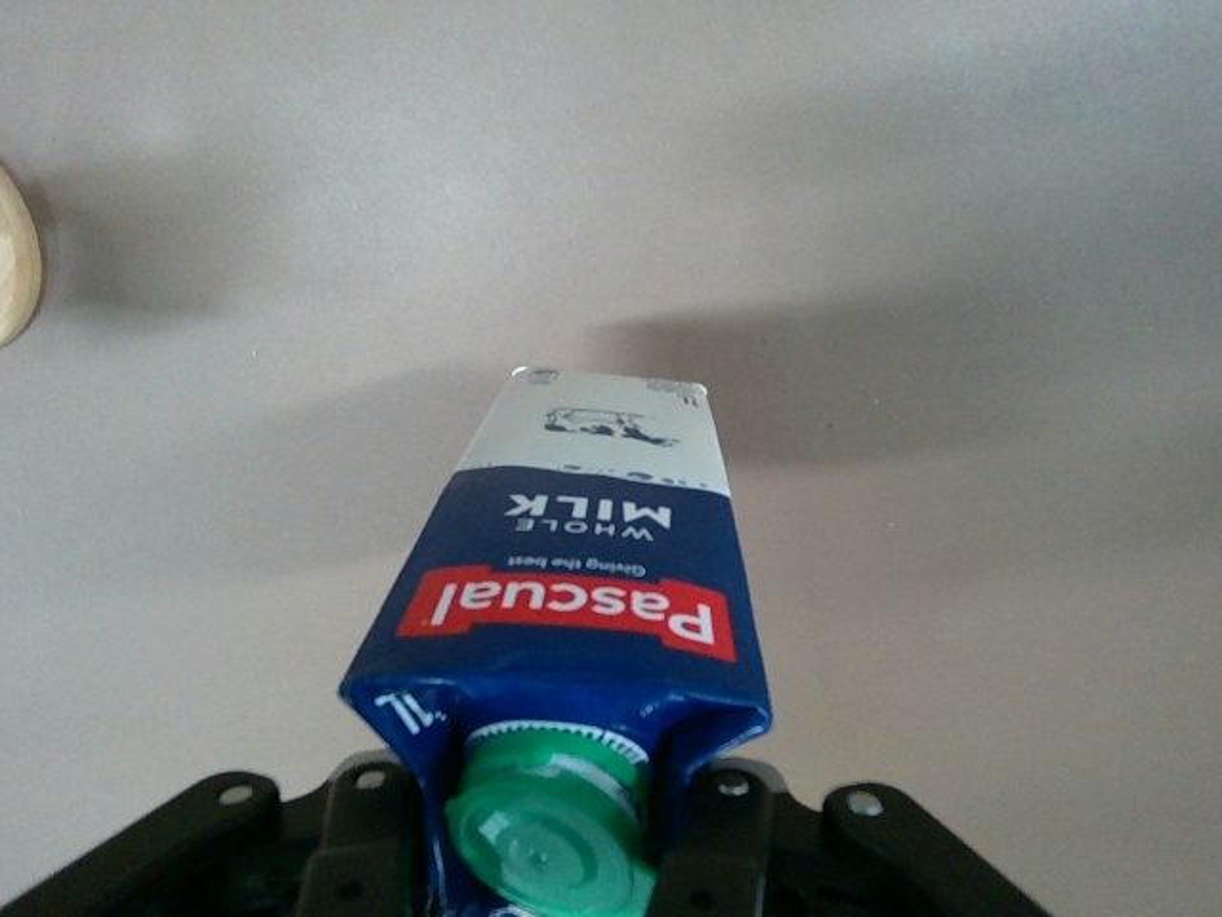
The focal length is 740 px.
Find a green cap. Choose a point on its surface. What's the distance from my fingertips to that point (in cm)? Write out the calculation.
Where the fingertips would meet: at (570, 746), depth ≈ 16.4 cm
Green cap: at (545, 826), depth ≈ 10.7 cm
Forward = object depth - fingertip depth = 10.7 - 16.4 = -5.7 cm
Right of the fingertips ≈ 0.0 cm
Down from the fingertips ≈ -1.0 cm
Straight-line distance = sqrt(forward^2 + right^2 + down^2) = sqrt((-5.7)^2 + 0.0^2 + (-1.0)^2) = 5.8 cm
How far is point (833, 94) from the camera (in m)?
0.33
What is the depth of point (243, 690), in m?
0.47
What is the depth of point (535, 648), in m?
0.11
